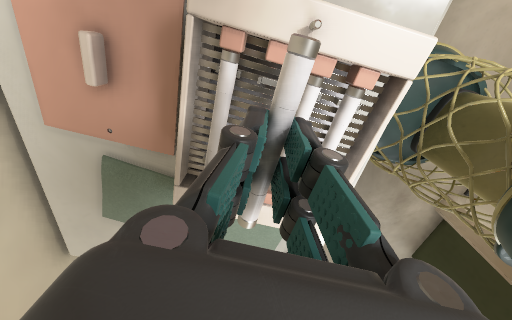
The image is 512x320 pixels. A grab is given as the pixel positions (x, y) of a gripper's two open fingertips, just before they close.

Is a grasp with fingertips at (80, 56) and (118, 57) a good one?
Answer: Yes

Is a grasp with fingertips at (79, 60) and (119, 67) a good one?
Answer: Yes

